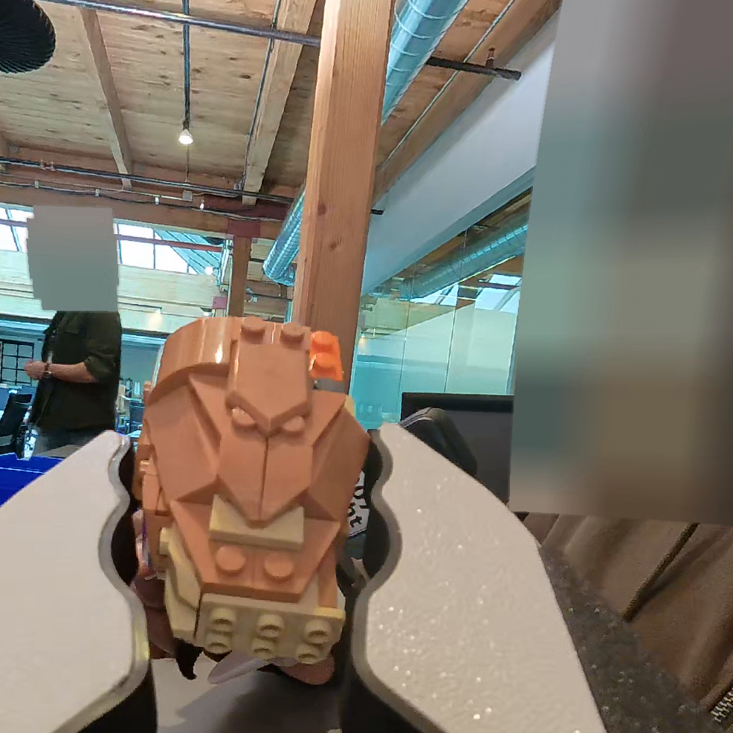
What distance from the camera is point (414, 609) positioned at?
7.8cm

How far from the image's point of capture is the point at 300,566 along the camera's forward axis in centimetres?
9.5

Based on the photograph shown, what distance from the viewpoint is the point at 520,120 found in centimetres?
373.1

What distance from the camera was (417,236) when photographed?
5095 mm

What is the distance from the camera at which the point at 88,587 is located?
0.241ft

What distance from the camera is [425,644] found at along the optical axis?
73mm

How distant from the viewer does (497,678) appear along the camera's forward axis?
70 millimetres
